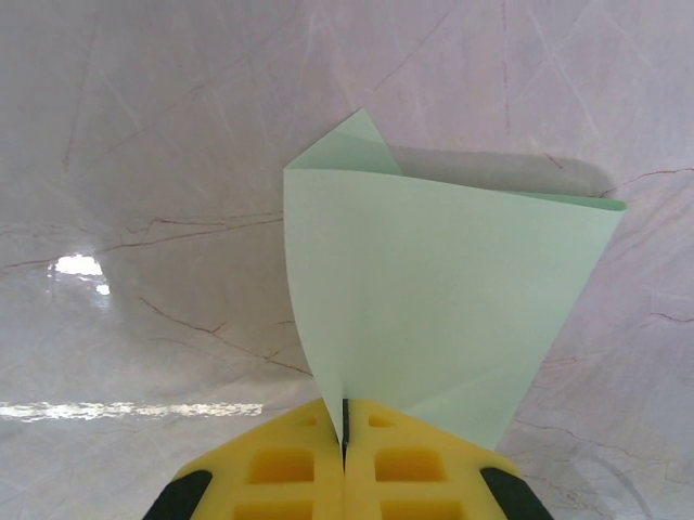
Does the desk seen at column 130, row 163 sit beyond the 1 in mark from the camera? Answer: Yep
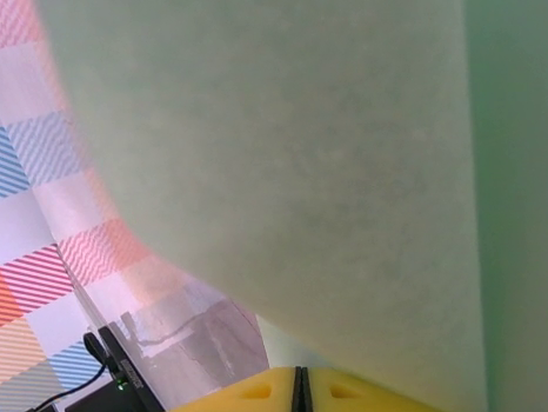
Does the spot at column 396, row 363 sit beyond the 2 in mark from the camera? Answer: Yep
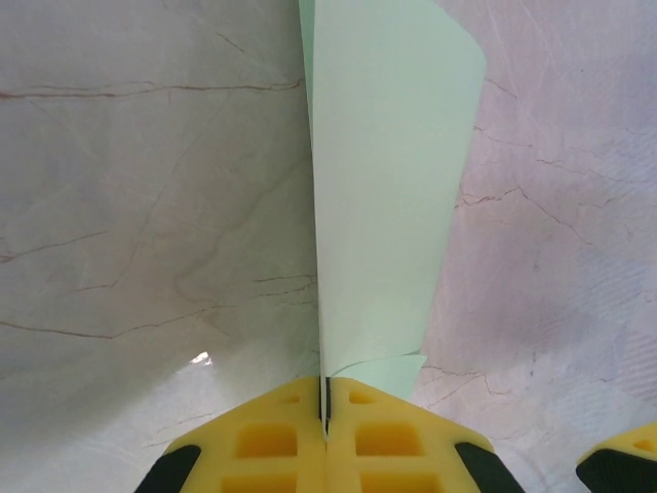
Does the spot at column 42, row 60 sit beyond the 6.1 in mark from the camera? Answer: Nope
